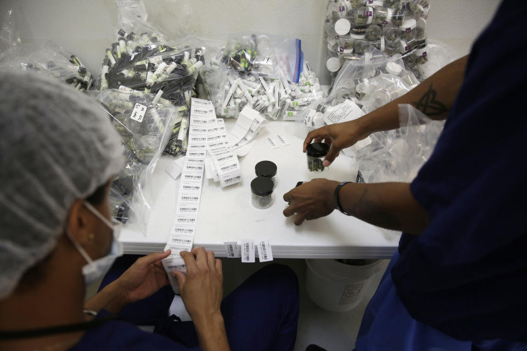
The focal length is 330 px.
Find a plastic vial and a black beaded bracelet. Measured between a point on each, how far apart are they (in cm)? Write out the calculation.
Plastic vial: pixel (262, 192), depth ~ 81.6 cm
Black beaded bracelet: pixel (337, 197), depth ~ 68.8 cm
Difference in the image plane ~ 15.8 cm
Depth difference = 81.6 - 68.8 = 12.8 cm
Straight-line distance = sqrt(difference in the image plane**2 + depth difference**2) = sqrt(15.8**2 + 12.8**2) = 20.3 cm
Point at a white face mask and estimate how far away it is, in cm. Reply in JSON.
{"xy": [104, 260], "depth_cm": 56.5}
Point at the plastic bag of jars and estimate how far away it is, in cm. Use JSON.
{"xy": [138, 148], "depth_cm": 95.4}
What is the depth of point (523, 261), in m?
0.530
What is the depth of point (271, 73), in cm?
115.8
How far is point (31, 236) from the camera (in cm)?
45.4
